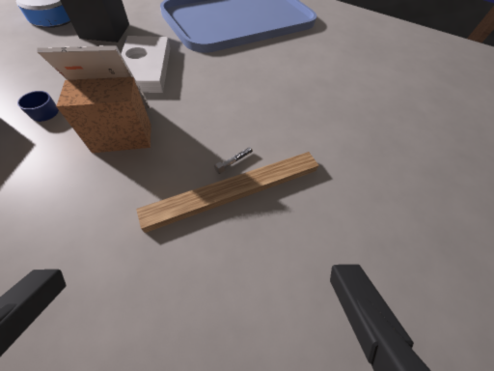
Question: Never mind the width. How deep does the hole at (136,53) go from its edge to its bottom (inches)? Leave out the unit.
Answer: 0.4

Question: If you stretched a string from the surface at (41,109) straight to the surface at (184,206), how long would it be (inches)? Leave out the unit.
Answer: 9.4

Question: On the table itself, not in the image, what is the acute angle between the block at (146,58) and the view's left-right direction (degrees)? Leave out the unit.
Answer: 86

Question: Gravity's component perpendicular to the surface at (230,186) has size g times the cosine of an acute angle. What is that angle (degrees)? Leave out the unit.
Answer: 0

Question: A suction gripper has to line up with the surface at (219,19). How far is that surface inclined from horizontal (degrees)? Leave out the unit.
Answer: 0

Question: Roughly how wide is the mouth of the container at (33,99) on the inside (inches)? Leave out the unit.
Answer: 1.4

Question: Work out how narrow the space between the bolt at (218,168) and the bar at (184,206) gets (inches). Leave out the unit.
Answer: 0.6

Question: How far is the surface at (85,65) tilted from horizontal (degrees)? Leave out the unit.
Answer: 65

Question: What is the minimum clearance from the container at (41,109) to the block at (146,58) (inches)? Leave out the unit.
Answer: 3.1

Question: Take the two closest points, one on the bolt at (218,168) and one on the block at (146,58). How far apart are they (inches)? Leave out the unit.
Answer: 6.5

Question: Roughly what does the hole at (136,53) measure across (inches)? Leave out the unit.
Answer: 1.3

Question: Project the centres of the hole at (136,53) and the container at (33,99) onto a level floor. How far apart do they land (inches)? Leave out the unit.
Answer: 6.4

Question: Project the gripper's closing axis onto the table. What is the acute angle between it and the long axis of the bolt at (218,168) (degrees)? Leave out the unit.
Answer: 38

